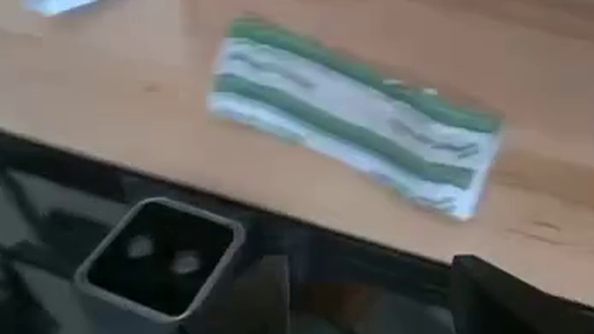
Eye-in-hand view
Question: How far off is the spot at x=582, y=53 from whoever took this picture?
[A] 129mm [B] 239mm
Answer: A

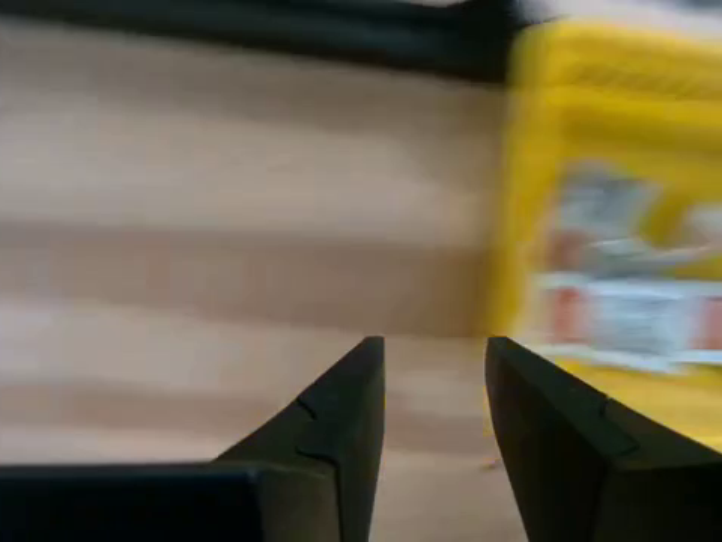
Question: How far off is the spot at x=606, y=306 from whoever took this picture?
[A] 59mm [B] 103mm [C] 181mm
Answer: C

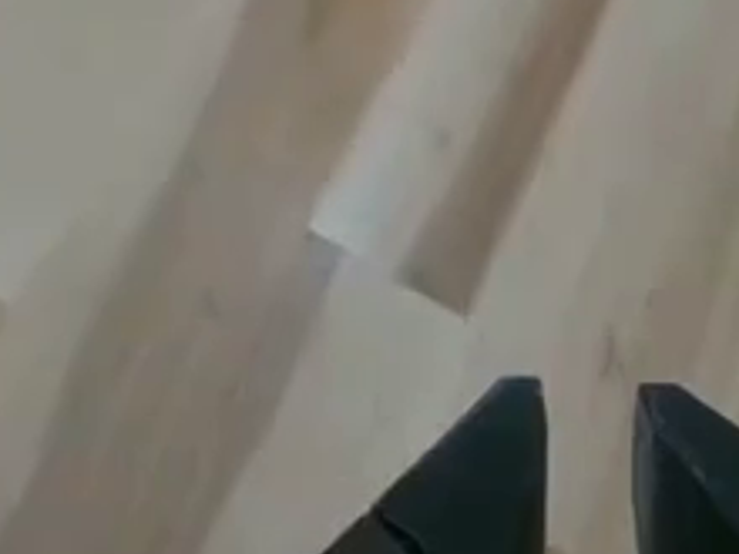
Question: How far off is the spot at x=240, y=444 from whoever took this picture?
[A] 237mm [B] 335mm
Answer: A

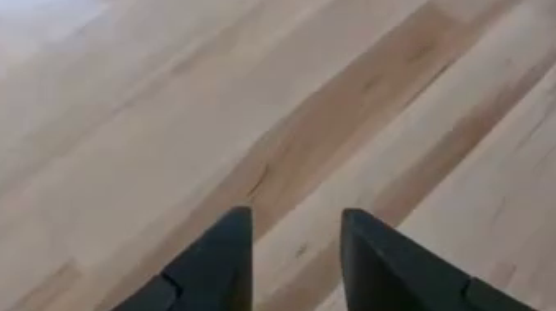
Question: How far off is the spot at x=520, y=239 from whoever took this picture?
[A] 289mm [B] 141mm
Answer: A

